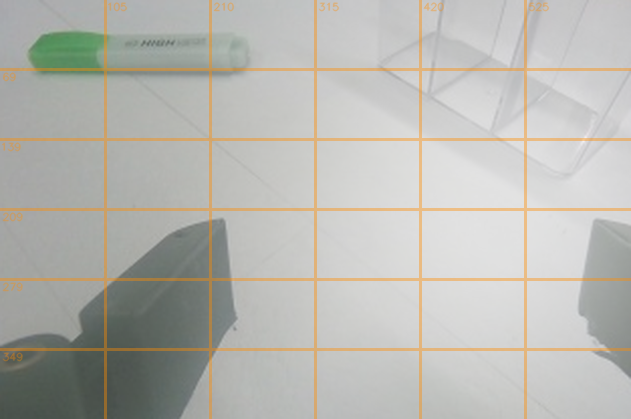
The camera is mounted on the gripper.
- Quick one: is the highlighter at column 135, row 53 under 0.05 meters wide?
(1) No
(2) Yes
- (2)
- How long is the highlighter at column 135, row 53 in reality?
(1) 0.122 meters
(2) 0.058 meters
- (1)
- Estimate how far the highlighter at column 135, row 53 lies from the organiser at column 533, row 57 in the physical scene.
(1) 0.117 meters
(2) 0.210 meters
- (2)
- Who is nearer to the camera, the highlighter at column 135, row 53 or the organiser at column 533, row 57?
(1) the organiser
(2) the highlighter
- (1)
